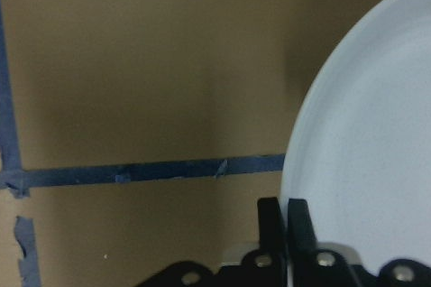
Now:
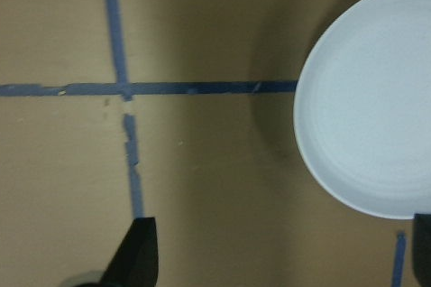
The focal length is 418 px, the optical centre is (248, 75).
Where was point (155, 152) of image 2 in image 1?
[68, 271]
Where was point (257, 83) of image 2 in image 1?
[222, 161]
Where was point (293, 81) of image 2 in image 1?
[278, 156]
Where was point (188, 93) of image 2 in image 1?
[117, 181]
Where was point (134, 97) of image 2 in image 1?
[31, 191]
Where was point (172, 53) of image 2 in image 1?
[89, 122]
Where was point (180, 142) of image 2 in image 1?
[107, 255]
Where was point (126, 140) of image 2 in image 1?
[20, 256]
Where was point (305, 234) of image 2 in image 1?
out of view
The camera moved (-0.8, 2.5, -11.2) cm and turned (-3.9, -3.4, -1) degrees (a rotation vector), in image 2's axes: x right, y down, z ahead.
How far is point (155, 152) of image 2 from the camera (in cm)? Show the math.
Match in image 1: (68, 271)
Lens distortion: small
With the camera's turn undone = (68, 271) rotated by (3.9, 3.4, 1) degrees = (98, 231)
Disparity in y = 231 - 152 = 79 px
Pixels from centre = 231 - 75 = 156 px
Depth = (focal length × move down - pixels from centre × move ahead) / disparity = (418 × 2.5 - 156 × (-11.2)) / 79 = (1045 - (-1747.2)) / 79 = 2792.2 / 79 = 35.3 cm
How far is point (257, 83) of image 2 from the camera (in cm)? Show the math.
Match in image 1: (222, 161)
Lens distortion: small
With the camera's turn undone = (222, 161) rotated by (3.9, 3.4, 1) degrees = (246, 131)
Disparity in y = 131 - 83 = 48 px
Pixels from centre = 131 - 75 = 56 px
Depth = (focal length × move down - pixels from centre × move ahead) / disparity = (418 × 2.5 - 56 × (-11.2)) / 48 = (1045 - (-627.2)) / 48 = 1672.2 / 48 = 34.8 cm
